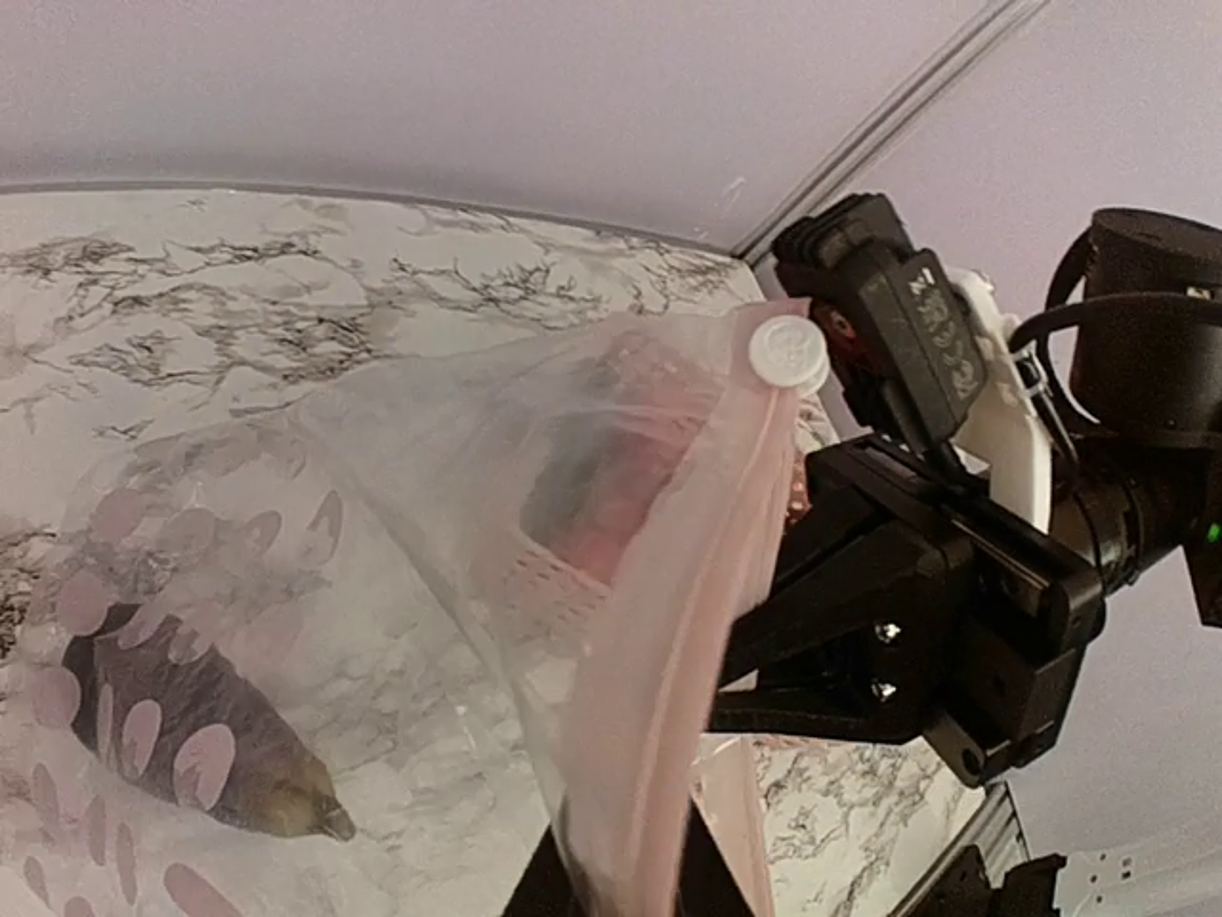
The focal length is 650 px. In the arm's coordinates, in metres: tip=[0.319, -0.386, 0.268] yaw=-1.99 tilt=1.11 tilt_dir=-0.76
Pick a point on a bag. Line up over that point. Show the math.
Bag: at (270, 730)
Spot straight below the gripper: (344, 814)
Offset right in the picture ≈ -0.044 m
Offset up in the picture ≈ 0.036 m
Picture right, in the arm's axes = (cos(yaw), sin(yaw)) = (cos(-1.99), sin(-1.99)) = (-0.407, -0.913)
Picture up, in the arm's axes = (-sin(yaw), cos(yaw)) = (0.913, -0.407)
Move = offset right × picture right + offset up × picture up = -0.044 × (-0.407, -0.913) + 0.036 × (0.913, -0.407) = (0.051, 0.026) m
Goal = tip + move = (0.319, -0.386) + (0.051, 0.026) = (0.370, -0.360) m
Length of the move = √(0.051² + 0.026²) = 0.057 m
Already lined up (within 0.02 m)? 0.057 ≥ 0.02, so no
